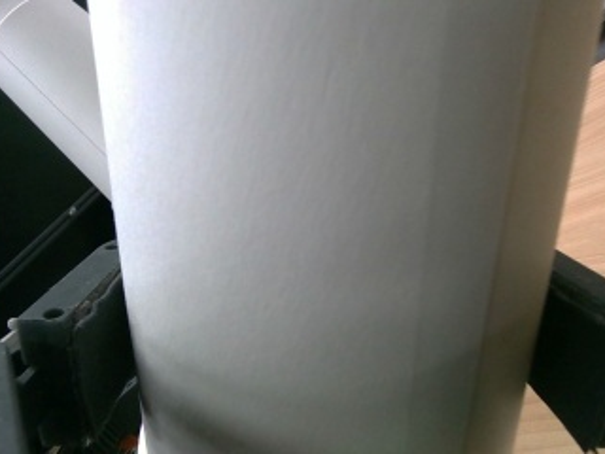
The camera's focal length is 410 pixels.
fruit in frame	N
